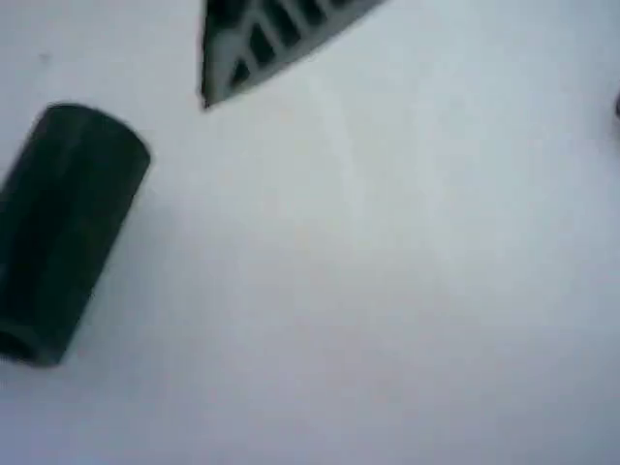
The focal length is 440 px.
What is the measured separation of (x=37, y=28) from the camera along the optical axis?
0.156m

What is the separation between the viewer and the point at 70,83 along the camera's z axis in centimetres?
16.2

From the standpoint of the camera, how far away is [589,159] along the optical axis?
16.3cm

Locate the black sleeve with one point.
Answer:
(68, 233)
